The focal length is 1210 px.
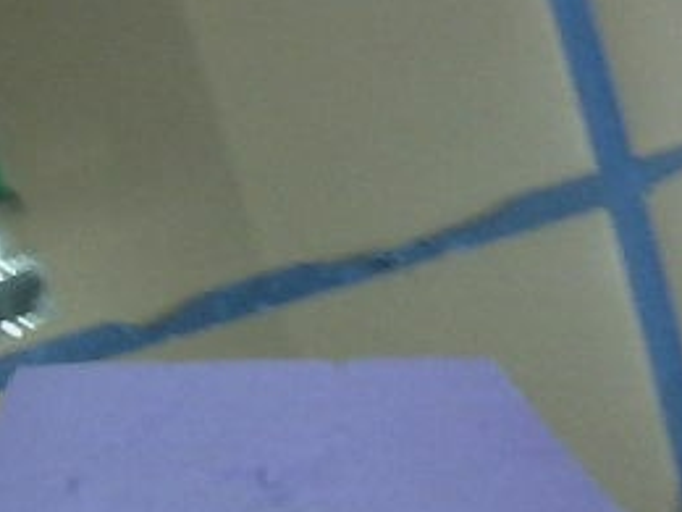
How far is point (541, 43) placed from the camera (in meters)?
0.32

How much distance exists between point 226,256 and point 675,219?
0.12 m

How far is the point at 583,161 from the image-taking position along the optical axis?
1.081 feet

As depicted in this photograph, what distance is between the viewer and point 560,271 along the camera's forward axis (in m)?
0.33

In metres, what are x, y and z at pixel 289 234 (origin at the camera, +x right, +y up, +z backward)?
(-0.014, 0.006, -0.323)

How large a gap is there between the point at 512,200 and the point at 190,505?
225mm

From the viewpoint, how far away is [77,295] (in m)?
0.32

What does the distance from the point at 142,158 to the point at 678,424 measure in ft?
0.53

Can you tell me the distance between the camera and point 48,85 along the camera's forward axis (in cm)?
30.9

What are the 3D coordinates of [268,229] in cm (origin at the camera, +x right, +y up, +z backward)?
(-1.9, 0.7, -32.2)

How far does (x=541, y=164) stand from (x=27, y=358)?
0.15 meters

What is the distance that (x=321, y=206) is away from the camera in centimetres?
32.3

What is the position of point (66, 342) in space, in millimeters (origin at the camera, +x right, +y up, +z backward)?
(-74, -23, -322)

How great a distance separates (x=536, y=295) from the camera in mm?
334

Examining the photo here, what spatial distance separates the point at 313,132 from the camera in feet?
1.05

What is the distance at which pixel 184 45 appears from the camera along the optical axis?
31.2 centimetres

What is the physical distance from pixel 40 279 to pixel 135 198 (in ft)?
0.11
